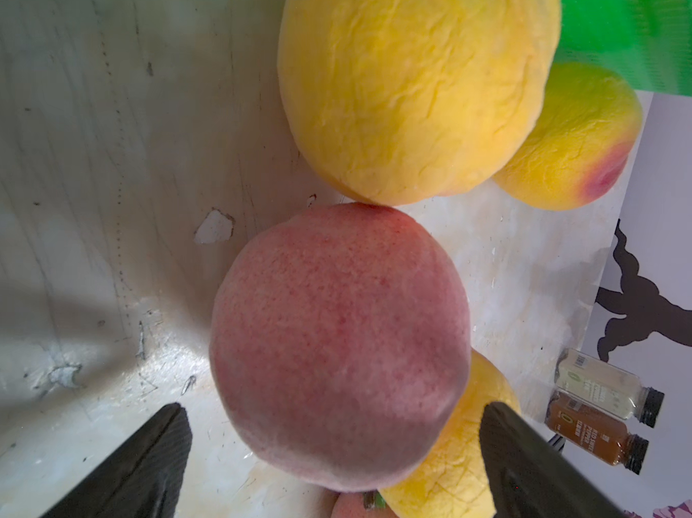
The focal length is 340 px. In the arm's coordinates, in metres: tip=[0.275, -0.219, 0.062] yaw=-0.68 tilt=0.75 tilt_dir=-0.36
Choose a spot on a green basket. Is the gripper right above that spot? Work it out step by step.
Green basket: pixel (635, 23)
Going straight down, the gripper lands at: (330, 425)
Error right in the picture ~ 0.143 m
Error up in the picture ~ 0.114 m
Picture right, in the arm's axes = (cos(yaw), sin(yaw)) = (cos(-0.68), sin(-0.68)) = (0.778, -0.629)
Picture up, in the arm's axes = (-sin(yaw), cos(yaw)) = (0.629, 0.778)
Move = error right * picture right + error up * picture up = 0.143 * (0.778, -0.629) + 0.114 * (0.629, 0.778) = (0.183, -0.001) m
Target = tip + move = (0.275, -0.219) + (0.183, -0.001) = (0.458, -0.220) m
Distance to move = sqrt(0.183**2 + (-0.001)**2) = 0.183 m
Lined up (within 0.02 m)? 0.183 >= 0.02, so no
